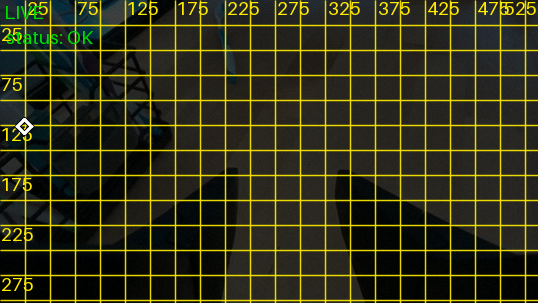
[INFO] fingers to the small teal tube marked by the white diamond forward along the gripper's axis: 11.8 cm
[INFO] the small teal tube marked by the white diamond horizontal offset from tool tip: 17.7 cm left
